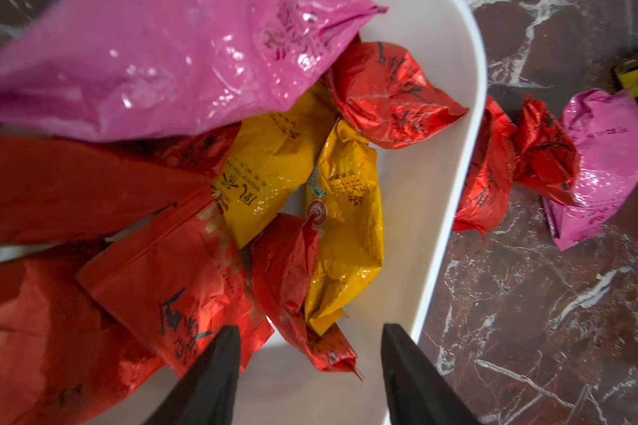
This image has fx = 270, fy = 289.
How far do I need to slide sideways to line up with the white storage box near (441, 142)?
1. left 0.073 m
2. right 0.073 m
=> 2.
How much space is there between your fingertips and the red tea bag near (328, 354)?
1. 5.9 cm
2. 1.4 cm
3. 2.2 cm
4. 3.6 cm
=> 4.
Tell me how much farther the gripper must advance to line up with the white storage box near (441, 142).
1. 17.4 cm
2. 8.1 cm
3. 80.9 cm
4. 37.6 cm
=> 2.
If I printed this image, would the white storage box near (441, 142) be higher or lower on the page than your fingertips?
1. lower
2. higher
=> 2.
